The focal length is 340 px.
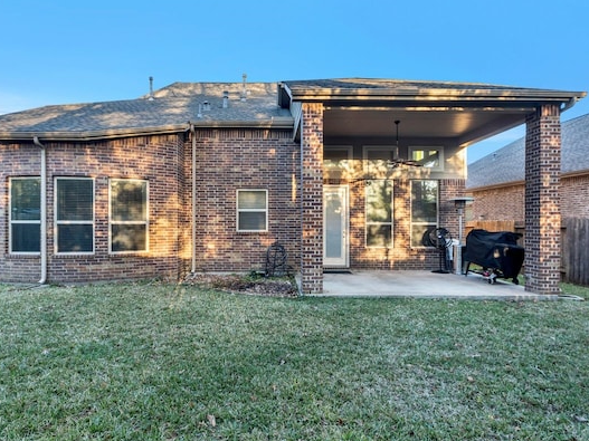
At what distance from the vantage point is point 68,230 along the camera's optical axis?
7095 mm

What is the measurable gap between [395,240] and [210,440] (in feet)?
27.4

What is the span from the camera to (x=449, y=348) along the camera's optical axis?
3967 millimetres

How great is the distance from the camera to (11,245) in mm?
7124

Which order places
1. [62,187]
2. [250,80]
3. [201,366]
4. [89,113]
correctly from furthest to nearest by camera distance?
[250,80], [89,113], [62,187], [201,366]

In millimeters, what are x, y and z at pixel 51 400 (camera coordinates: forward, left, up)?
(2554, 1903, -1411)

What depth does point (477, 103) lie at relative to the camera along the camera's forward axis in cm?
657

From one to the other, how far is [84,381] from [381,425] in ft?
8.15

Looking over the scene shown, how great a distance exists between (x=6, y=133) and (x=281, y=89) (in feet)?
21.3

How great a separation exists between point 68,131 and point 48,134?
38cm

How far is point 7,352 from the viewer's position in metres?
3.43

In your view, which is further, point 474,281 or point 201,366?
point 474,281

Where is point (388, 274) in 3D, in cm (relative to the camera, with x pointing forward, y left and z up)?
(898, -238, -138)

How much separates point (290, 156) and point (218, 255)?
3106 millimetres

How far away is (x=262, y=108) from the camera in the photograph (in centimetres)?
1015

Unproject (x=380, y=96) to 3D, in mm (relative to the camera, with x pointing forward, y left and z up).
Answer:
(6236, -1498, 2182)

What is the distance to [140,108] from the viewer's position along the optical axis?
32.3 feet

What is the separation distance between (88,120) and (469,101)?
8439 millimetres

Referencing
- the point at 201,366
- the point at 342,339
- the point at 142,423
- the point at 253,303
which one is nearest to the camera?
the point at 142,423

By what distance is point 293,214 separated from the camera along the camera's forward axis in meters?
8.87

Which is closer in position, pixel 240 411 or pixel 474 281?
pixel 240 411

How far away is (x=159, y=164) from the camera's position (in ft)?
25.3

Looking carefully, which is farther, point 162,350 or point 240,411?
point 162,350
